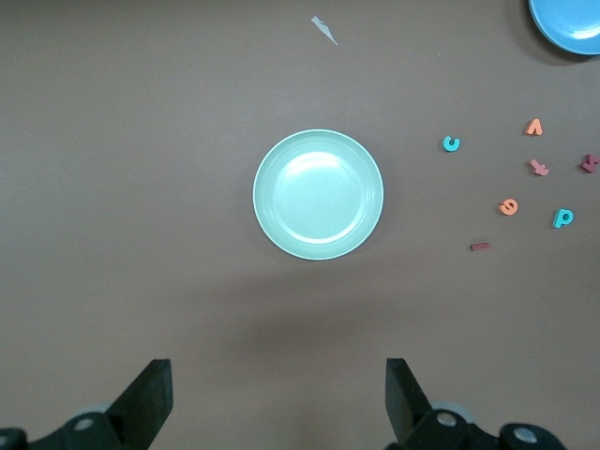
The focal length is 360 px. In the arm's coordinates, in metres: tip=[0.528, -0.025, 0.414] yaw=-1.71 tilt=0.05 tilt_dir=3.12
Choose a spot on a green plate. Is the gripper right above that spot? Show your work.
Green plate: at (317, 194)
Going straight down, the gripper lands at: (295, 232)
Error right in the image ~ 0.036 m
Error up in the image ~ 0.060 m
Image right, in the arm's axes = (cos(yaw), sin(yaw)) = (cos(-1.71), sin(-1.71)) = (-0.139, -0.990)
Image up, in the arm's axes = (-sin(yaw), cos(yaw)) = (0.990, -0.139)
Move = error right * image right + error up * image up = 0.036 * (-0.139, -0.990) + 0.060 * (0.990, -0.139) = (0.054, -0.044) m
New position = tip + move = (0.528, -0.025) + (0.054, -0.044) = (0.582, -0.069) m
Length of the move = sqrt(0.054**2 + (-0.044)**2) = 0.070 m
Lined up (within 0.02 m)? 0.070 >= 0.02, so no
